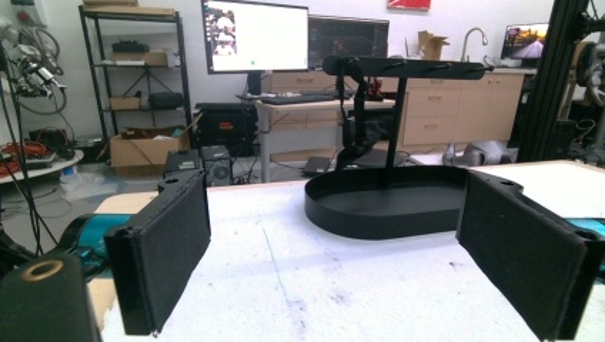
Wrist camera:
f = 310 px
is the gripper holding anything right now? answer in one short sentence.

no, there's nothing between its fingers.

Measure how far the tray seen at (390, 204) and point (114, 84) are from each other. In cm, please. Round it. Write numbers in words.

three hundred fourteen centimetres

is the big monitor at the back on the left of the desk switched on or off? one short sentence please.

the monitor is switched on.

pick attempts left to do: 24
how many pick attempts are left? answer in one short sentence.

there are 24 pick attempts left.

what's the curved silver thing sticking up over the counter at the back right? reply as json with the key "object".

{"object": "faucet"}

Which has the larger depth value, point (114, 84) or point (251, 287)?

point (114, 84)

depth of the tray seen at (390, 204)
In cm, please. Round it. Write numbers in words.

forty-four centimetres

